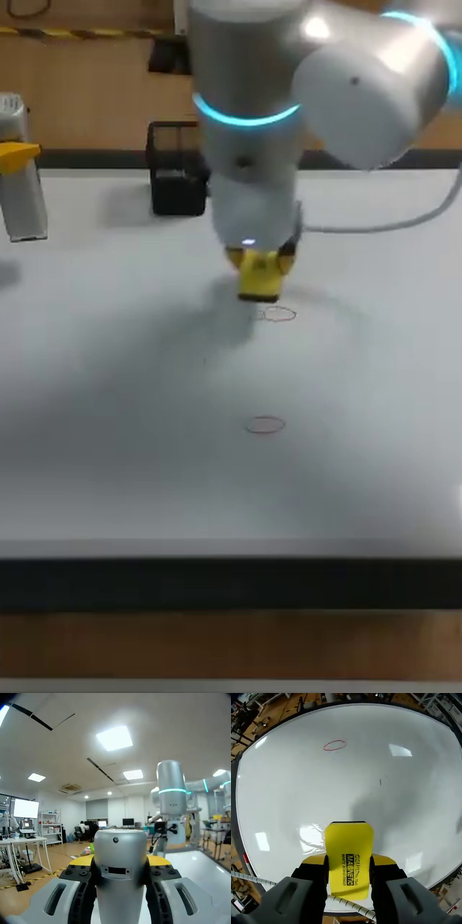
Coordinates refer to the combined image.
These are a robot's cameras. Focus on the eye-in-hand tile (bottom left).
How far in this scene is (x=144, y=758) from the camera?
247.0 centimetres

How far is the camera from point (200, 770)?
2.499 meters

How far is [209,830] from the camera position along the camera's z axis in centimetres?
147.0

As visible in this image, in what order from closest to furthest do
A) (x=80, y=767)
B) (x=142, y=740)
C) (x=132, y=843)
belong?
(x=132, y=843) < (x=142, y=740) < (x=80, y=767)

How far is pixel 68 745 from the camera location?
1.774 m

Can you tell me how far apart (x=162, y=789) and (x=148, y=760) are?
266.0 centimetres

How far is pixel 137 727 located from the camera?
141.8 cm

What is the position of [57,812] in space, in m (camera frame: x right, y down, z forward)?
(-2.933, 0.183, 4.560)

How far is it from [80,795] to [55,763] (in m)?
2.705

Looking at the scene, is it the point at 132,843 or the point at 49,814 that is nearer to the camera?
the point at 132,843

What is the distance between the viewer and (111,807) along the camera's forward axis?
5389 millimetres

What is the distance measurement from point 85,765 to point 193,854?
3041 millimetres

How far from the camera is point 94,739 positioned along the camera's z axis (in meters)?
1.747

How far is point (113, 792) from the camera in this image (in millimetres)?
4898

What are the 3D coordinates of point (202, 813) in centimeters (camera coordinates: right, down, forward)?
(441.6, 21.7, 381.3)

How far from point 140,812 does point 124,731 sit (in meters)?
3.922

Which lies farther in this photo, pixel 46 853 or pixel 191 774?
pixel 191 774

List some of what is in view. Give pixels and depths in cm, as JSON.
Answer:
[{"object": "probe", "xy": [119, 876], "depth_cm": 6.9}]
